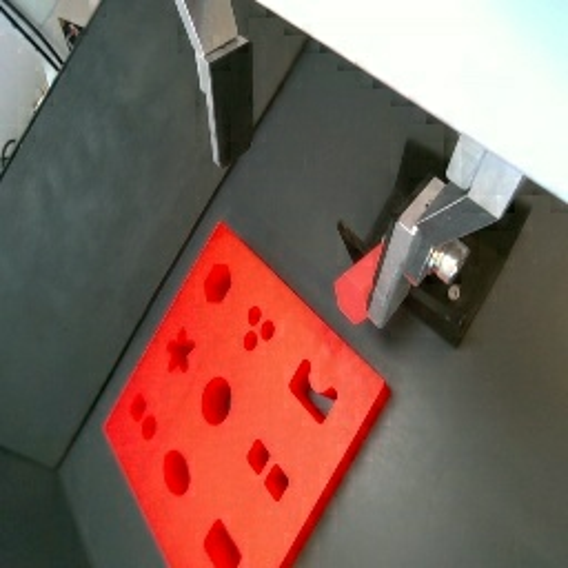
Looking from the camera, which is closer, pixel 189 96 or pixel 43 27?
pixel 189 96

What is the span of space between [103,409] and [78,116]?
289mm

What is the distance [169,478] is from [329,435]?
0.576ft

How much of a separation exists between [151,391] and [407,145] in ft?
1.104

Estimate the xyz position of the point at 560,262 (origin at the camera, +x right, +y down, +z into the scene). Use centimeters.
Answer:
(24.8, -1.5, 30.1)

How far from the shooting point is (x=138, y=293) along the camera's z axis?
474 mm

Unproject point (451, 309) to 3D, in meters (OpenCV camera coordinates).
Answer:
(0.162, 0.016, 0.321)

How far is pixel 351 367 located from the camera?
30.4 centimetres

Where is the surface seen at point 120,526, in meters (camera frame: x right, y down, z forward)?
(-0.191, 0.220, 0.419)

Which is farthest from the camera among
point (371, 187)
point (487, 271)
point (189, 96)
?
point (189, 96)

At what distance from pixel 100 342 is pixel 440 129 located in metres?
0.467

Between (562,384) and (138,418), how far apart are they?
0.410 m

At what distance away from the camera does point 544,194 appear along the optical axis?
0.319 metres

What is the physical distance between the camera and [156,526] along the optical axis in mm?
345

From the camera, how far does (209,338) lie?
37.2cm

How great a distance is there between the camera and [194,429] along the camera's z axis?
0.353 metres

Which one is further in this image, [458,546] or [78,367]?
[78,367]

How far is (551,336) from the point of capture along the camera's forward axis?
11.47 inches

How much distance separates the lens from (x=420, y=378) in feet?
1.067

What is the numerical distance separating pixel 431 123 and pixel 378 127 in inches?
2.28

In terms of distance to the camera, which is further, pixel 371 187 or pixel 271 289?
pixel 371 187

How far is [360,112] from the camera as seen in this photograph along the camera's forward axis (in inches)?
16.59

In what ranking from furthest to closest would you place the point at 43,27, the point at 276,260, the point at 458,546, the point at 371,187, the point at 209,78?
1. the point at 43,27
2. the point at 276,260
3. the point at 371,187
4. the point at 458,546
5. the point at 209,78
